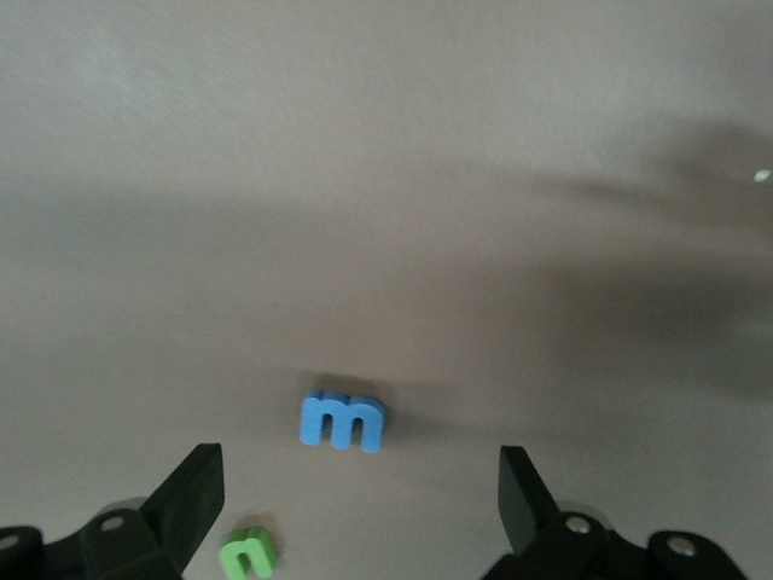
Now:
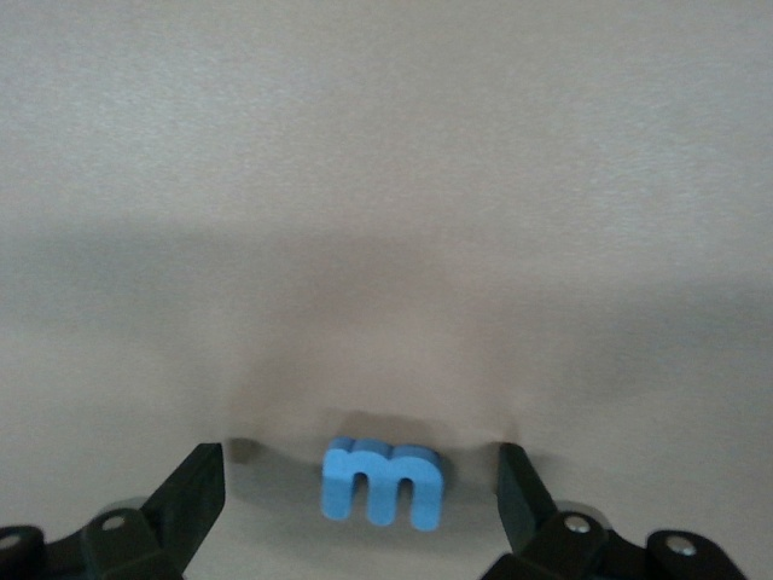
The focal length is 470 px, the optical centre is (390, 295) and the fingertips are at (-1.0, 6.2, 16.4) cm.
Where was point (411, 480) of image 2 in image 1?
[361, 419]
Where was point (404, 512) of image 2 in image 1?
[356, 441]
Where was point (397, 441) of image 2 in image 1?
[353, 393]
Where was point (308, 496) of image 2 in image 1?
[290, 429]
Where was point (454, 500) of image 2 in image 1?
[391, 432]
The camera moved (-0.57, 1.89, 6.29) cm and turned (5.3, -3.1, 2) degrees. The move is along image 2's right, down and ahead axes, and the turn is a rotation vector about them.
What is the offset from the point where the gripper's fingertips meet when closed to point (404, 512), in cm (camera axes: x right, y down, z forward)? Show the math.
Same point in image 1: (356, 441)
Lens distortion: small, but the parallax is too slight for a reliable depth
Depth by eye ≈ 14.9 cm
Right of the camera = (x - centre x) × depth / focal length = (404 - 390) × 14.9 / 470 = 0.4 cm
Down from the camera = (y - centre y) × depth / focal length = (512 - 295) × 14.9 / 470 = 6.9 cm
From the fingertips = (right, down, depth) - fingertips = (0.4, 6.9, 14.9) - (-1.0, 6.2, 16.4) = (1.4, 0.7, -1.5) cm
Between the fingers? yes
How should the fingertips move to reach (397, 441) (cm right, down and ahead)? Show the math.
Same point in image 1: (353, 393)
Lens distortion: small
With the camera's turn undone = (353, 393) rotated by (-5.3, 3.1, -2) degrees = (382, 440)
Parallax in x = 382 - 397 = -15 px
Pixels from centre = 382 - 390 = -8 px
Depth = (focal length × move right - pixels from centre × move ahead) / parallax = (470 × (-0.57) - (-8) × 6.29) / (-15) = (-267.9 - (-50.32)) / (-15) = -217.58 / (-15) = 14.5 cm
Right of the camera = (x - centre x) × depth / focal length = (397 - 390) × 14.5 / 470 = 0.2 cm
Down from the camera = (y - centre y) × depth / focal length = (441 - 295) × 14.5 / 470 = 4.5 cm
From the fingertips = (right, down, depth) - fingertips = (0.2, 4.5, 14.5) - (-1.0, 6.2, 16.4) = (1.2, -1.7, -1.9) cm
Between the fingers? no
